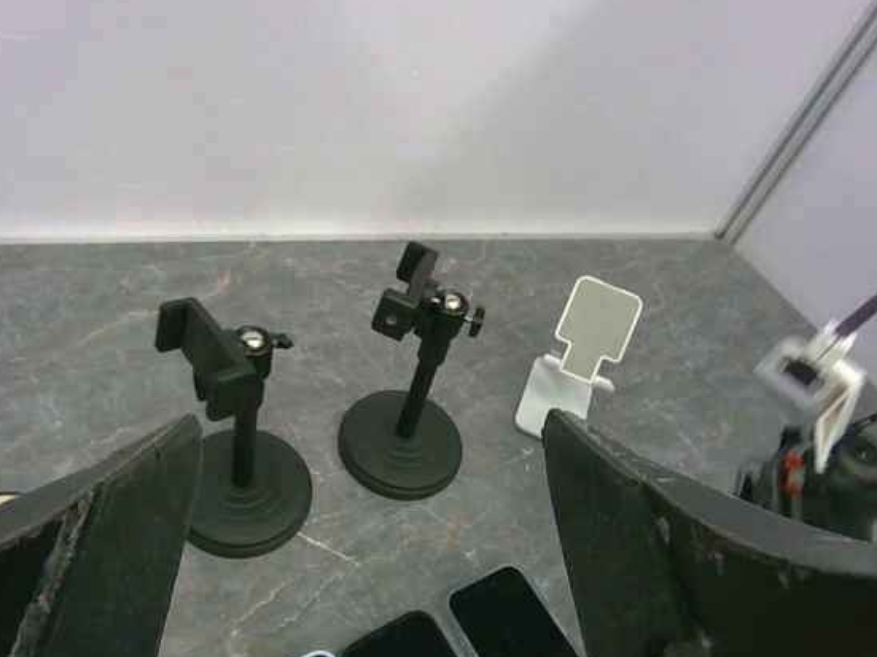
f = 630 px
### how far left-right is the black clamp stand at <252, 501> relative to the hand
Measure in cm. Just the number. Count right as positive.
-10

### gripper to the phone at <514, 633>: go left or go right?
right

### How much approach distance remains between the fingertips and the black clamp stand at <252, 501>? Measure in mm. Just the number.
133

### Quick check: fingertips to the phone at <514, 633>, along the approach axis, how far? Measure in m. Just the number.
0.05

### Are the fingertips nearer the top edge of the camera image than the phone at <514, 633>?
yes

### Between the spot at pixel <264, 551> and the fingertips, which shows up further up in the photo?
the fingertips

